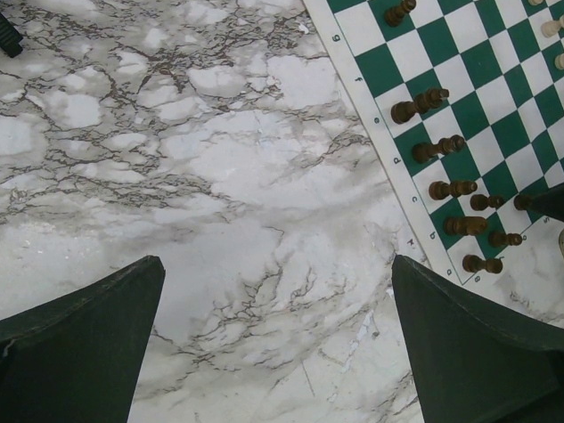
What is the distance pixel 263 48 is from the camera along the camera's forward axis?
0.946 ft

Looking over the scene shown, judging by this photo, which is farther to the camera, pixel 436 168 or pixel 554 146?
pixel 554 146

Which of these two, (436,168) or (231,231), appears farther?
(436,168)

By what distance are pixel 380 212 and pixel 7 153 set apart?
261 millimetres

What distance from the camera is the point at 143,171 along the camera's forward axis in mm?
256

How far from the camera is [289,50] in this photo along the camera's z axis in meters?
0.296

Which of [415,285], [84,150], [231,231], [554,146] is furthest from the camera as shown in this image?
[554,146]

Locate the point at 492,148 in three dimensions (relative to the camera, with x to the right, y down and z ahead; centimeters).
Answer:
(20.3, -6.1, 36.5)

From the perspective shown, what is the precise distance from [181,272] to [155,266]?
12.3 centimetres

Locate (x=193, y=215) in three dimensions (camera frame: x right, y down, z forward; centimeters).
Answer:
(-6.0, 0.3, 26.6)

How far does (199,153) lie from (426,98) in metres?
0.172

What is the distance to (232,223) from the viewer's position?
275 millimetres

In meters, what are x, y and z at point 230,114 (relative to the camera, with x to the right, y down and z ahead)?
(-0.037, -0.069, 0.278)

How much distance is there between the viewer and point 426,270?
0.124 metres

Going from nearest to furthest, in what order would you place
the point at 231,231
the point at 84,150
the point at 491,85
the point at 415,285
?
1. the point at 415,285
2. the point at 84,150
3. the point at 231,231
4. the point at 491,85

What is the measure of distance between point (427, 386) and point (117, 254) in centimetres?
20.3

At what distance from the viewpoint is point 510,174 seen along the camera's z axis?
1.221 ft

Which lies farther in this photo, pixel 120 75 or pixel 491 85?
pixel 491 85

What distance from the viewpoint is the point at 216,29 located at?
0.277m

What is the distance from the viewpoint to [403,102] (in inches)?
12.56

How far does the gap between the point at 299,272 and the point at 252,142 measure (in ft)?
0.339

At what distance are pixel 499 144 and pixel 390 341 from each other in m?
0.219

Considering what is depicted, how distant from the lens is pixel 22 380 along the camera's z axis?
2.87 inches
